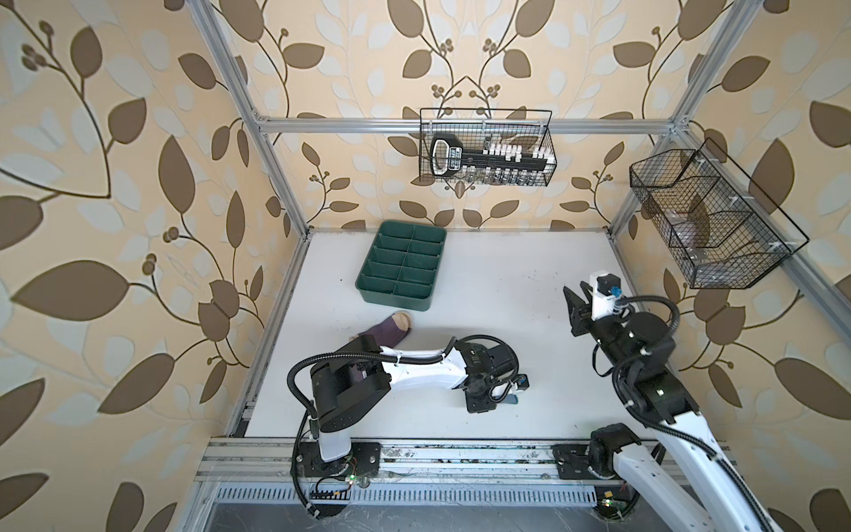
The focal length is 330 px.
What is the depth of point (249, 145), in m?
0.942
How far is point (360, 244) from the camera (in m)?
1.219
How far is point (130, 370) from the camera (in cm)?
58.1
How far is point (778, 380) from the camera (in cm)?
66.0
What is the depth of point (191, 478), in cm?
73.1
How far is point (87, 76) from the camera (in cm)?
51.3
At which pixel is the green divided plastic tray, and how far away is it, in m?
(400, 266), 1.038 m
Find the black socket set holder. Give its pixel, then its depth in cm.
(494, 162), 84.7 cm
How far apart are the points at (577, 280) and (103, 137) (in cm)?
117.9
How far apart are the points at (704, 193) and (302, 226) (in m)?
1.244
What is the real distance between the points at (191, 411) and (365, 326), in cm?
43.5
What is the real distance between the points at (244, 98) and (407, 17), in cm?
48.0
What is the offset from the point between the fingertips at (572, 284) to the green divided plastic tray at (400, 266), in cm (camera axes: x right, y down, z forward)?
-41.1, -3.7, 33.0
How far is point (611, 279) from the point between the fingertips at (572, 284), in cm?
13.1
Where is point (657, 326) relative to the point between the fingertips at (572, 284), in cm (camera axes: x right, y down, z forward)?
5.6, 5.4, -19.1
